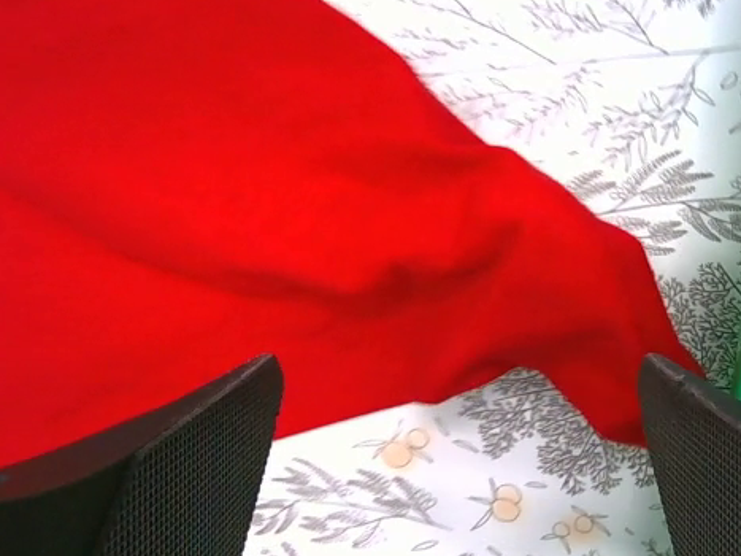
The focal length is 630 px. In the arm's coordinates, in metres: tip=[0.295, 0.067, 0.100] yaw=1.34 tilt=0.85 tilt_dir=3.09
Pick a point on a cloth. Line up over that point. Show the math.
Cloth: at (200, 166)
Going straight down, the gripper lands at: (507, 329)
Gap right in the picture ~ -0.124 m
Gap up in the picture ~ 0.063 m
Picture right, in the arm's axes = (cos(yaw), sin(yaw)) = (cos(1.34), sin(1.34)) = (0.229, 0.973)
Picture up, in the arm's axes = (-sin(yaw), cos(yaw)) = (-0.973, 0.229)
Move = gap right * picture right + gap up * picture up = -0.124 * (0.229, 0.973) + 0.063 * (-0.973, 0.229) = (-0.090, -0.106) m
New position = tip + move = (0.295, 0.067) + (-0.090, -0.106) = (0.205, -0.039) m
Length of the move = sqrt((-0.090)**2 + (-0.106)**2) = 0.139 m
Lined up before the move (within 0.02 m)? 0.139 >= 0.02, so no
